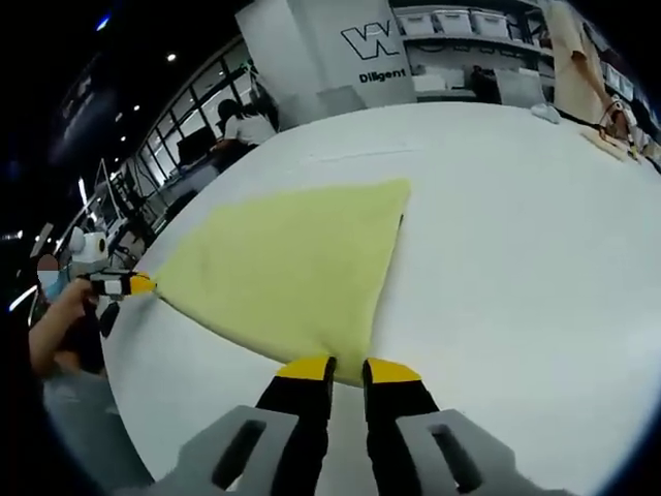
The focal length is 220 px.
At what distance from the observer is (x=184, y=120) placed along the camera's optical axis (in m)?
2.90

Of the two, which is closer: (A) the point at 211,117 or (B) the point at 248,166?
(B) the point at 248,166

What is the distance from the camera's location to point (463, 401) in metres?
0.09

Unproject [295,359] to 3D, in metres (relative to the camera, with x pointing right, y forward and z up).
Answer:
(-0.032, 0.134, -0.068)

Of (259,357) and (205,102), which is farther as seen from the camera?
(205,102)

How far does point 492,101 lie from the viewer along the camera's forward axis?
1081 millimetres

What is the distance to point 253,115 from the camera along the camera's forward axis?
1.56 meters

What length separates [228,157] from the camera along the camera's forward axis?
1.73m

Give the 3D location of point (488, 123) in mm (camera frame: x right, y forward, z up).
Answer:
(364, 376, 340)

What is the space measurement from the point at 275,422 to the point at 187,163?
2.97 m

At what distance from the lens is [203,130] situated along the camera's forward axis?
80.68 inches

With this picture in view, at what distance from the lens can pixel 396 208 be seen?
0.21 m

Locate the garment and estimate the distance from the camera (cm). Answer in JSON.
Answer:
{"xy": [289, 268], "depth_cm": 19.1}

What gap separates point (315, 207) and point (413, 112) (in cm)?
58.5

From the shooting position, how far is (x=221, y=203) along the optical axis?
0.44m

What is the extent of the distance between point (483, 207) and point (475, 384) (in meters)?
0.17

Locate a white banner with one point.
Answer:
[371,47]

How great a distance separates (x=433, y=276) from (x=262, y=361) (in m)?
0.14

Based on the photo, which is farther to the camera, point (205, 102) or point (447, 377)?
point (205, 102)
